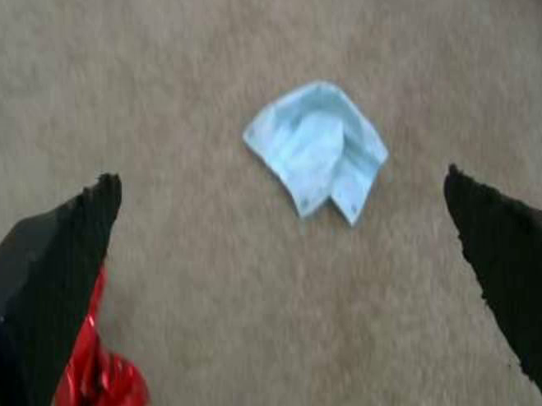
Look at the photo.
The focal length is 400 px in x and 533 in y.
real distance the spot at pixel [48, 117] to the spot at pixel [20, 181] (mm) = 48
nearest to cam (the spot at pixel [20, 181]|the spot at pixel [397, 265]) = spot at pixel [20, 181]
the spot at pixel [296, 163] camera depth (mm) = 364
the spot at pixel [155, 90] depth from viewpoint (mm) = 358
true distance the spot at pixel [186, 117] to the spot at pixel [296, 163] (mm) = 104
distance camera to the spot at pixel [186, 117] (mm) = 358
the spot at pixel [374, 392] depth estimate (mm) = 312
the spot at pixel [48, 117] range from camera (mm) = 307
